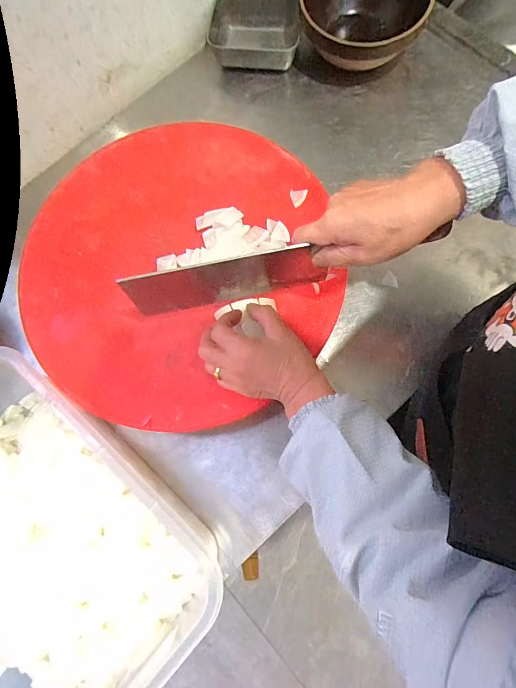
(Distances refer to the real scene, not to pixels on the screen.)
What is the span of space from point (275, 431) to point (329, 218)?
0.834 ft

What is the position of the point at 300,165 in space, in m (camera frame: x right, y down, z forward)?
(0.056, -0.236, 0.488)

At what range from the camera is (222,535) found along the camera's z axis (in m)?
0.424

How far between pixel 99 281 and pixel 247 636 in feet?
3.567

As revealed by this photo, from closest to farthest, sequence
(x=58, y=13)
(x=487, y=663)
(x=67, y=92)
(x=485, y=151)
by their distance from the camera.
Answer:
(x=487, y=663) → (x=485, y=151) → (x=58, y=13) → (x=67, y=92)

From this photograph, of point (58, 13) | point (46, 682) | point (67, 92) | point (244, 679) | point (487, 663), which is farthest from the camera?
point (244, 679)

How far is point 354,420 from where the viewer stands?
12.29 inches

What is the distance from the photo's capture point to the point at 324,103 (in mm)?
563

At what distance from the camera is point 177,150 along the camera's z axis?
50.6cm

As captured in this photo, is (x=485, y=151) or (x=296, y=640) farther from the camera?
(x=296, y=640)

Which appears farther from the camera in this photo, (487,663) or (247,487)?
(247,487)

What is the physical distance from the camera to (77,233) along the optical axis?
0.484m

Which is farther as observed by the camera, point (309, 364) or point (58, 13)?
point (58, 13)

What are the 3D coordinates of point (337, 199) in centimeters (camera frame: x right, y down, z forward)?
(6.7, -12.2, 31.4)

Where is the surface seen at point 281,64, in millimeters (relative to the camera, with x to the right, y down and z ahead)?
(36, -431, 570)

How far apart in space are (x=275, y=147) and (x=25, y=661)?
2.089 feet

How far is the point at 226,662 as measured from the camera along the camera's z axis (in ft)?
3.375

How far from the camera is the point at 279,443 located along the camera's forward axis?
443 millimetres

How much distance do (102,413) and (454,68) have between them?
70.4 cm

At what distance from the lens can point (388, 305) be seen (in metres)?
0.482

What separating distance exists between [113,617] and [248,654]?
2.962 ft

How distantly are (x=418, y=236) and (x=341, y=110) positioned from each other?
1.220 feet

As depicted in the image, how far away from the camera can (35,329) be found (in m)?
0.446
